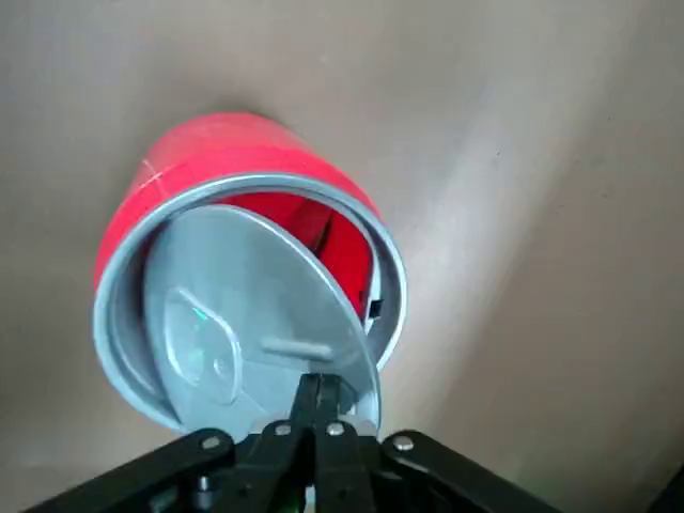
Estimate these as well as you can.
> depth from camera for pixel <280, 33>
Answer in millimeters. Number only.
356
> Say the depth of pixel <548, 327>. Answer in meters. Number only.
0.615
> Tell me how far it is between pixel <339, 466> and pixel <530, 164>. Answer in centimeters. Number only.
48.4
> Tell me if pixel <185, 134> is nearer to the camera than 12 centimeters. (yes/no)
no
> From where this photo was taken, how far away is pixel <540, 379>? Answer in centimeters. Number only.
65.9
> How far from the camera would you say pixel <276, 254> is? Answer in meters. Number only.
0.161
